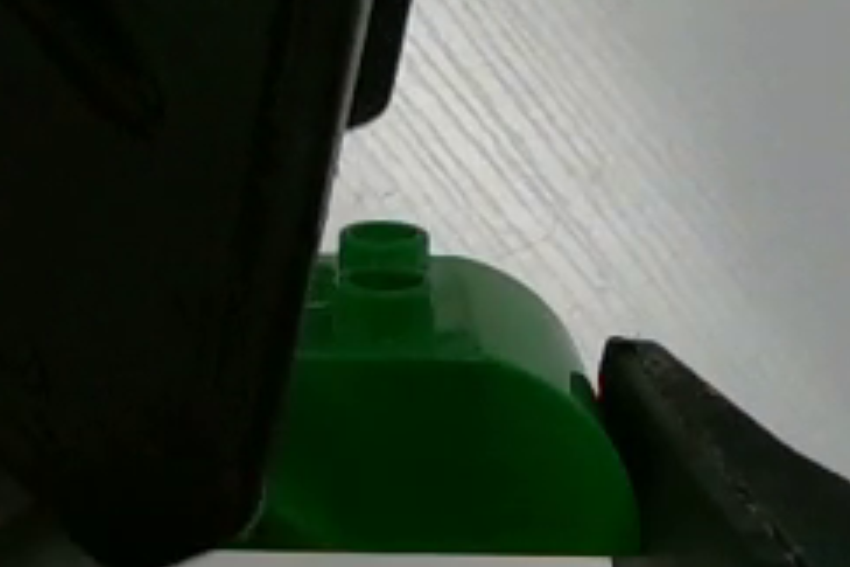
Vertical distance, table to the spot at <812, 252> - 0 cm.
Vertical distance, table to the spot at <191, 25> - 26 cm.
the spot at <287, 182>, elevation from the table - 26 cm.
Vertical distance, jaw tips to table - 18 cm.
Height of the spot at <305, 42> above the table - 26 cm.
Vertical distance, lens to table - 33 cm.
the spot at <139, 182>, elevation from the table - 26 cm.
